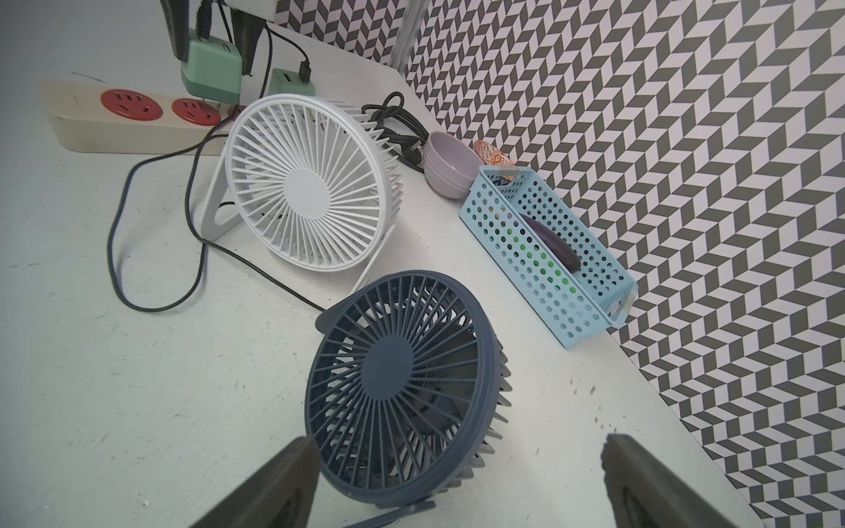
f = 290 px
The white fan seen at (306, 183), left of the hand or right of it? Left
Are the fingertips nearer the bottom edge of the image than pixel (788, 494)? No
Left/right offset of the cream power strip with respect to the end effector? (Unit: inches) Left 11.3 in
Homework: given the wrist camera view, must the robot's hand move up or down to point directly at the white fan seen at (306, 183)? Up
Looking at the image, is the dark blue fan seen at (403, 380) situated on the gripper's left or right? Left
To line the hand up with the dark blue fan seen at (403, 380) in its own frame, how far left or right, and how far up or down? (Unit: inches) Left 1.0 in and down 1.6 in
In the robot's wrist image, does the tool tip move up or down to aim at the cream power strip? Up
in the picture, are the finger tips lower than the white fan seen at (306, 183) Yes
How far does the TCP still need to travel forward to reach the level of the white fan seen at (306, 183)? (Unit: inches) Around 6.8 in
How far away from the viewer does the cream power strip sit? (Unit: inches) Around 10.0 in
